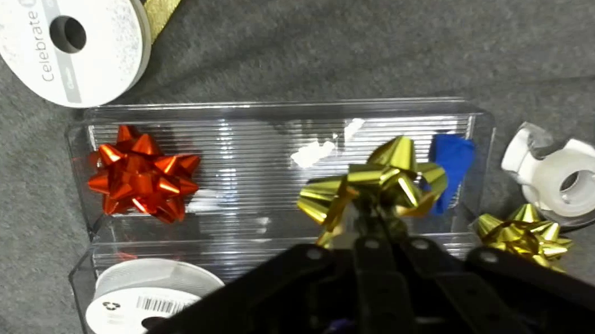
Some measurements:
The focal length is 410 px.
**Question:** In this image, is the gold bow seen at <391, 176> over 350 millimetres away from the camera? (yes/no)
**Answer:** No

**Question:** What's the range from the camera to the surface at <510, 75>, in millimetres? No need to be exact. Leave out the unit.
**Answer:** 265

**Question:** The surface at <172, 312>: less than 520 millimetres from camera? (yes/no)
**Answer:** Yes

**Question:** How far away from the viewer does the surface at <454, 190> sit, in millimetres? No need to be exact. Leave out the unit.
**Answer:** 277

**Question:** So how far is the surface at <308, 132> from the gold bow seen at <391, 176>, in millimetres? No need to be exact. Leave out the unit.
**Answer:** 124

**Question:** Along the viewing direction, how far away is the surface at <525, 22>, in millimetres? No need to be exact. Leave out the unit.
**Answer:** 254

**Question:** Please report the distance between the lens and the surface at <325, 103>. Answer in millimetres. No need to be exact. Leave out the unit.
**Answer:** 269

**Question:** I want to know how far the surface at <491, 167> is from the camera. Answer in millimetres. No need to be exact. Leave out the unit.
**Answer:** 290

